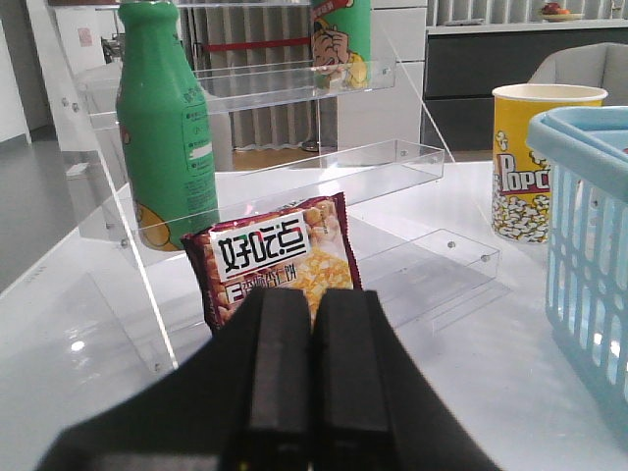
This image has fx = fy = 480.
Could you work out the distance between the spot at pixel (111, 384) and the spot at pixel (564, 77)?
1: 183.6 cm
2: 97.2 cm
Answer: 1: 183.6 cm
Tell me the distance between the spot at pixel (581, 169) and the spot at pixel (244, 325).
1: 223.2 cm
2: 54.3 cm
3: 110.1 cm
4: 26.8 cm
Answer: 4: 26.8 cm
Need depth of the spot at pixel (478, 312) from the camera.
1: 73.0 cm
2: 46.4 cm
3: 114.7 cm
Answer: 2: 46.4 cm
Let me check the distance from the spot at pixel (26, 380) to the spot at pixel (478, 312).
1: 115.6 cm
2: 40.2 cm
3: 68.2 cm
Answer: 2: 40.2 cm
which is deeper the spot at pixel (179, 180) or the spot at pixel (581, 169)
1: the spot at pixel (581, 169)
2: the spot at pixel (179, 180)
Answer: 2: the spot at pixel (179, 180)
